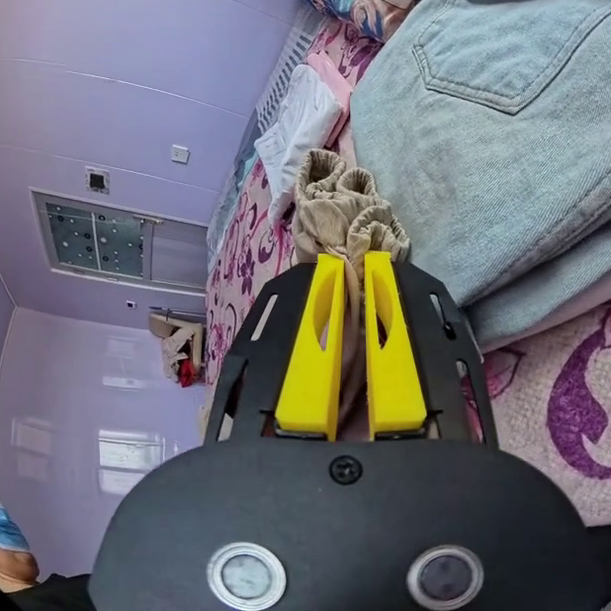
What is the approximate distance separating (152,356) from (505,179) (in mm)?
3484

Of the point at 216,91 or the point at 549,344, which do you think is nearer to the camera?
the point at 549,344

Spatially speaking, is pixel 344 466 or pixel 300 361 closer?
pixel 344 466

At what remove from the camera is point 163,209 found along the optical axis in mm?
1803

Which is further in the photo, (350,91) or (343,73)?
(343,73)

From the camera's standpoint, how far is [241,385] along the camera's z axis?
7.7 cm

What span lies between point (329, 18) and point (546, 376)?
97.7 centimetres

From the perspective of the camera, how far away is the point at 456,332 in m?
0.077

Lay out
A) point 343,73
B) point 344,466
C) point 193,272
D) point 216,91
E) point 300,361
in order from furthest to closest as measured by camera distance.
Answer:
point 193,272, point 216,91, point 343,73, point 300,361, point 344,466

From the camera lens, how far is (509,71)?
9.9 centimetres

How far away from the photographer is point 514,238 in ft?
0.329

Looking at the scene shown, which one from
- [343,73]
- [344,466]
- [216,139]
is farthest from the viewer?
[216,139]

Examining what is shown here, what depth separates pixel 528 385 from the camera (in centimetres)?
15.1

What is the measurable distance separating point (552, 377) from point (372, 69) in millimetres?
354

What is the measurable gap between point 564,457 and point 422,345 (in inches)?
6.91

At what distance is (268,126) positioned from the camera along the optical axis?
0.973 metres

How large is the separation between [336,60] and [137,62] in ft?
4.181

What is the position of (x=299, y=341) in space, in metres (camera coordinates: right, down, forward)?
(-0.002, 0.011, 0.083)

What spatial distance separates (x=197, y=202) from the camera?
180.0 cm

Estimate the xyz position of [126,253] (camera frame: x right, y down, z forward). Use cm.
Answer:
(-154.0, -37.3, 211.6)

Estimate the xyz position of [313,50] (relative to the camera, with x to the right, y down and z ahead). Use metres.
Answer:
(-0.008, -0.726, 0.591)

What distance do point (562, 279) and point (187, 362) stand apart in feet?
9.842

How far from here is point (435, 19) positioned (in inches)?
5.71
